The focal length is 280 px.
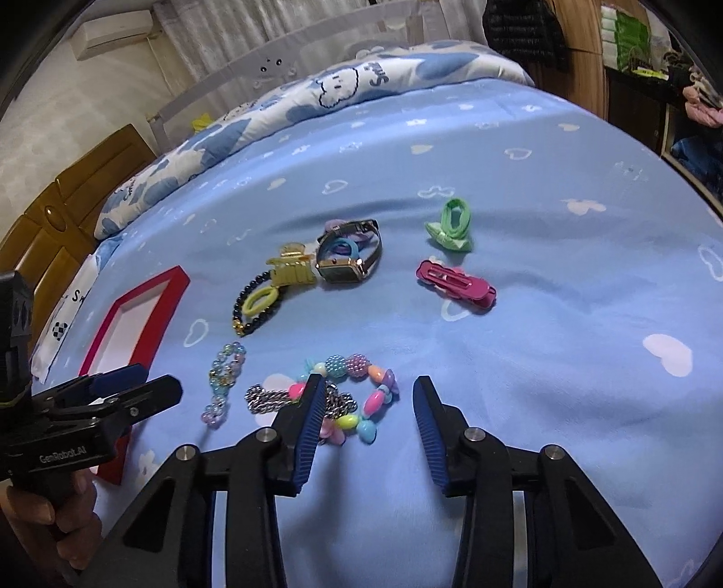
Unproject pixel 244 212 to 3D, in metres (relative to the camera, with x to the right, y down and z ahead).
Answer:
(-0.194, -0.153, 0.389)

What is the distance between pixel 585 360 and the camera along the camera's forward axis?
0.110 metres

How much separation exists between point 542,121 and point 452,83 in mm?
556

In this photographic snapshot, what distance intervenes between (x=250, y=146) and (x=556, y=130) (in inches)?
35.14

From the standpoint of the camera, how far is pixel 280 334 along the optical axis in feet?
0.678

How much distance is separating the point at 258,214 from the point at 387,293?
271mm

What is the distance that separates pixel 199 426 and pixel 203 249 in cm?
29.2

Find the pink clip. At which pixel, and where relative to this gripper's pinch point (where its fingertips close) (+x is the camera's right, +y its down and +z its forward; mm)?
[457, 285], offset (56, -52, 41)

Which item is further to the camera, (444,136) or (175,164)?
(175,164)

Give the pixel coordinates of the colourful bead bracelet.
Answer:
(357,394)

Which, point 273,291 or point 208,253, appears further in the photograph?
point 208,253

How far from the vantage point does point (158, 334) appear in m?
0.254

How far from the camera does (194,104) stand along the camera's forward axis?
1.105 m

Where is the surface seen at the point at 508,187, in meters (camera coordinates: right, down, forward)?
(0.139, -0.121, 0.230)

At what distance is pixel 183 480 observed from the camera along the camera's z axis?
0.050m

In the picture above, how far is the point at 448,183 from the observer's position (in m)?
0.265

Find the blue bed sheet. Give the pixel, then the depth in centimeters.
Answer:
(542, 190), 20.9 centimeters

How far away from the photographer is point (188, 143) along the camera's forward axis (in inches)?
34.59

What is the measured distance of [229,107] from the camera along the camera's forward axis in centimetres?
116.6

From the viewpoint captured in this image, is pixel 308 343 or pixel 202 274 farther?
pixel 202 274
